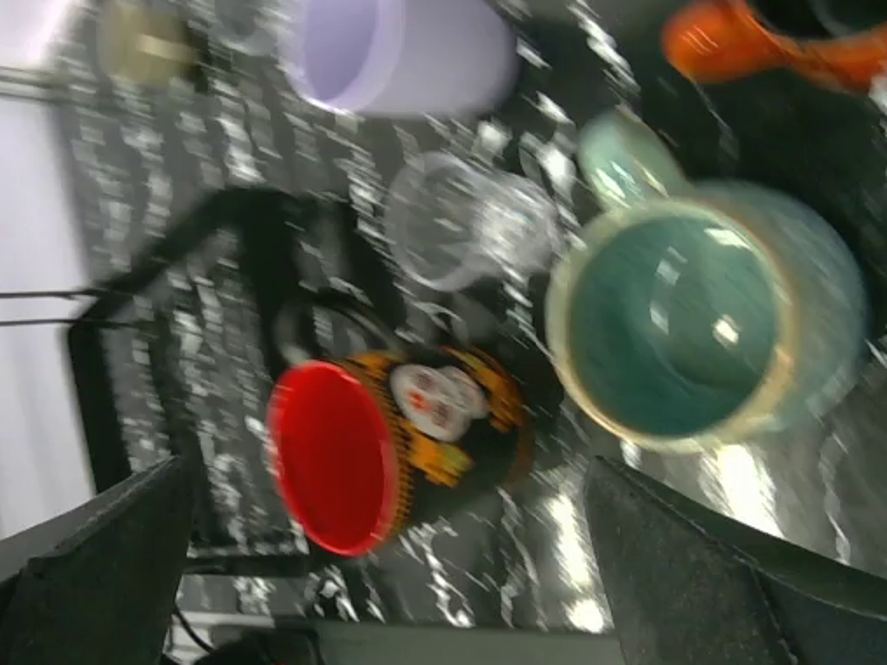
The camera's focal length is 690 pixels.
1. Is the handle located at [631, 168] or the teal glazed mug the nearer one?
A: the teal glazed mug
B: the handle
B
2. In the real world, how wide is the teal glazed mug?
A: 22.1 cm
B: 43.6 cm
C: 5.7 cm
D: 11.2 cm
D
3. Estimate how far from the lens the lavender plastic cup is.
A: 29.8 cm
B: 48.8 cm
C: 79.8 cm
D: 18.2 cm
A
